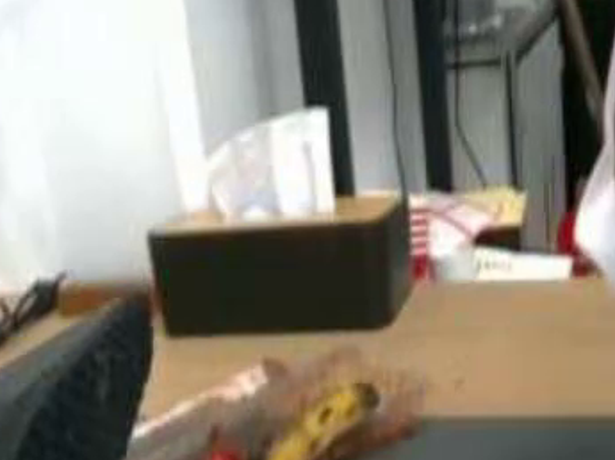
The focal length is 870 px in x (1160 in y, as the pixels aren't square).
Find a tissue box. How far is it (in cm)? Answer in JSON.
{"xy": [316, 271], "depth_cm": 77.0}
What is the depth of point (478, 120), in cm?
188.5
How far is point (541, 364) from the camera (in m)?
0.67
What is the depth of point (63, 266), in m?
0.96
